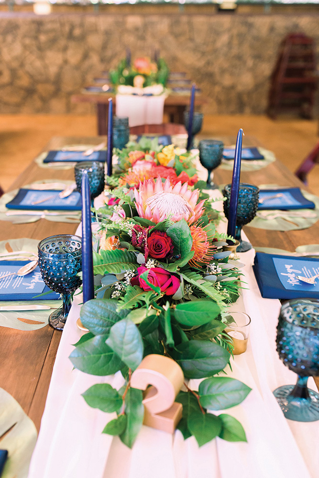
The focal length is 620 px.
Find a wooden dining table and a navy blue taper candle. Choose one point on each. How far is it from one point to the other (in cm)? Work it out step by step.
Wooden dining table: pixel (169, 106), depth ≈ 419.1 cm
Navy blue taper candle: pixel (86, 241), depth ≈ 105.8 cm
Gap in the image plane ≈ 92.2 cm
Depth gap = 419.1 - 105.8 = 313.3 cm
Total distance = √(gap in the image plane² + depth gap²) = √(92.2² + 313.3²) = 326.6 cm
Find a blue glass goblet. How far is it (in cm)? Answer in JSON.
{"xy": [60, 270], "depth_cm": 118.2}
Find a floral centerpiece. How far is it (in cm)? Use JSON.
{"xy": [160, 306], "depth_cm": 115.2}
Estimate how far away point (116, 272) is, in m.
1.14
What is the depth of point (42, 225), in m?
1.77
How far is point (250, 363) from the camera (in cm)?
115.5
